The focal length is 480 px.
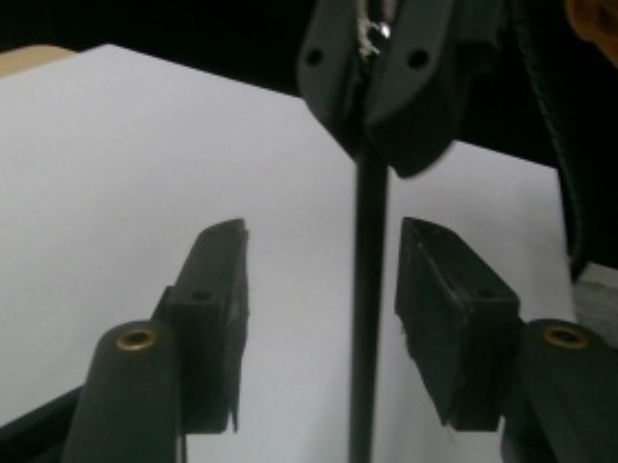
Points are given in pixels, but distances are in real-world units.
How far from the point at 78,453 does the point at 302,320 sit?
0.202 meters

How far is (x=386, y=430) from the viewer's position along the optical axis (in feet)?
0.677

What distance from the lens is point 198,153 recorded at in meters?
0.370

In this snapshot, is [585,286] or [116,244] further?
[585,286]

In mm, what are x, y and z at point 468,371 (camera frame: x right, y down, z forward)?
(25, 22, 77)

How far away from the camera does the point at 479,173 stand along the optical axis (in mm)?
428

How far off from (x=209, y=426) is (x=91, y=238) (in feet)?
0.731

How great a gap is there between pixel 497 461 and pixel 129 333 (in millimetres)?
188

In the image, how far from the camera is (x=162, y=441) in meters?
0.052

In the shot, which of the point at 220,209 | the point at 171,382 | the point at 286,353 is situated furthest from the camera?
the point at 220,209

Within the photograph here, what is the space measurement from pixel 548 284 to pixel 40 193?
32.7cm

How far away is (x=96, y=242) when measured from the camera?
0.267m

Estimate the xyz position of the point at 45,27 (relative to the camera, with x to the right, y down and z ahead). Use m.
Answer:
(-0.722, -0.558, 1.257)

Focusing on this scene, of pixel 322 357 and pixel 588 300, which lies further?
pixel 588 300

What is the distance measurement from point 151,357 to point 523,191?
0.406 meters

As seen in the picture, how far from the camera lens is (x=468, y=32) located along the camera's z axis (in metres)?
0.079

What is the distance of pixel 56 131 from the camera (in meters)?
0.360

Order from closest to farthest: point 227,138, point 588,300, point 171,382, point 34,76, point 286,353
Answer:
point 171,382
point 286,353
point 227,138
point 34,76
point 588,300

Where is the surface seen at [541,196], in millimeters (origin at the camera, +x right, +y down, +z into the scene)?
(194, -30, 415)

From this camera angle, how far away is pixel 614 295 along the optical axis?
4.829 ft

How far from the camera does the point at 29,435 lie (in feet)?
0.204

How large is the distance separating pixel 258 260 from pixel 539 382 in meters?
0.225

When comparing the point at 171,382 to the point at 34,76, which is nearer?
the point at 171,382
